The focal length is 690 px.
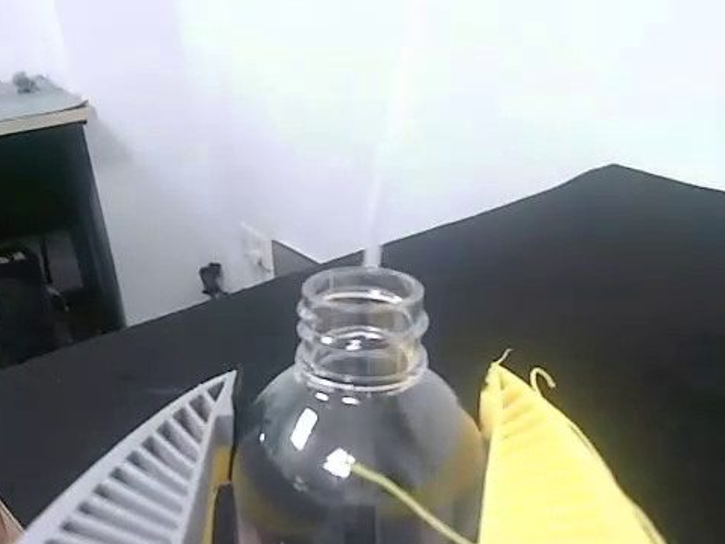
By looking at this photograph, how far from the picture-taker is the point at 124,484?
9.4 centimetres

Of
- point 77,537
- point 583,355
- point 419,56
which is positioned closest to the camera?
point 77,537

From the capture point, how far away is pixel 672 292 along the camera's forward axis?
1.927 feet

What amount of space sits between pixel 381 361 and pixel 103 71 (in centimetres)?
171.5

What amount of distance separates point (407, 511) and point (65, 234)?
1.677 metres

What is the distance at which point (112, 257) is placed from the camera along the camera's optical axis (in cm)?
177.0

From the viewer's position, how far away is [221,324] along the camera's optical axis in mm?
569

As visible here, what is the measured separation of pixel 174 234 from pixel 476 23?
1.081 meters

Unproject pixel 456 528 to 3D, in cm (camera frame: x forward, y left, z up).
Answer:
(10.5, -1.4, -3.9)

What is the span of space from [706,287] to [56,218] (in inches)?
55.86

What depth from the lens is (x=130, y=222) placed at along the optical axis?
1759mm

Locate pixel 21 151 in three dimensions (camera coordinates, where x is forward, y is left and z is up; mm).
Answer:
(1484, 741, 261)

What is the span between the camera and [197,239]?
1823 millimetres

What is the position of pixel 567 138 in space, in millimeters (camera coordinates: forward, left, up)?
(925, -270, 176)

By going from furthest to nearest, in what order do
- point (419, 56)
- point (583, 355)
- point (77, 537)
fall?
point (419, 56) → point (583, 355) → point (77, 537)

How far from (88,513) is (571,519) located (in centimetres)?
6.3

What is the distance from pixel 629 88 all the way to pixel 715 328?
0.414 m

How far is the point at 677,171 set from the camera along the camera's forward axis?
0.834 metres

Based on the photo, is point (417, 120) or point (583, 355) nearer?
point (583, 355)

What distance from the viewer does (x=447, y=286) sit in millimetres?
626

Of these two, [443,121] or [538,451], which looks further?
[443,121]

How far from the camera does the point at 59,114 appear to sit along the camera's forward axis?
149.5cm

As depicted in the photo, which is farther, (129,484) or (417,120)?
(417,120)
